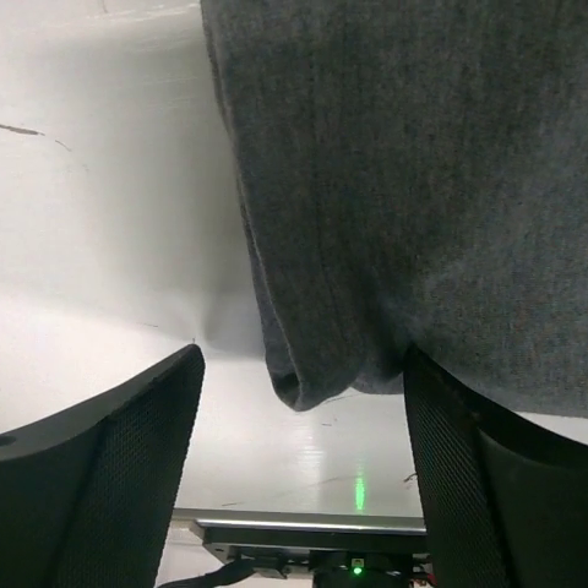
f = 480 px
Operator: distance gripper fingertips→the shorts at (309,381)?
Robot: 1.5 cm.
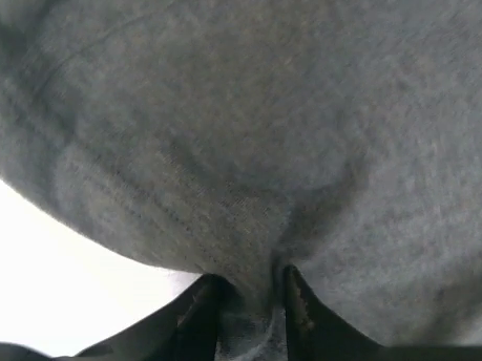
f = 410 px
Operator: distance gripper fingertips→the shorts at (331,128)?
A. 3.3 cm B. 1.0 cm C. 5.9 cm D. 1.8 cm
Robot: C.
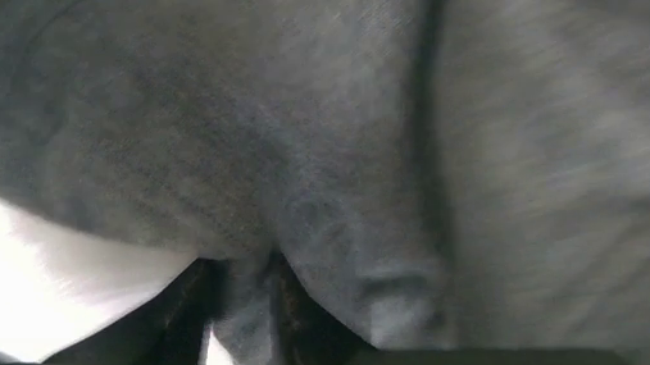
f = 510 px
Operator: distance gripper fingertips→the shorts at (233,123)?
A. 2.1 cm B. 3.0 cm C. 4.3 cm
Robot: C.
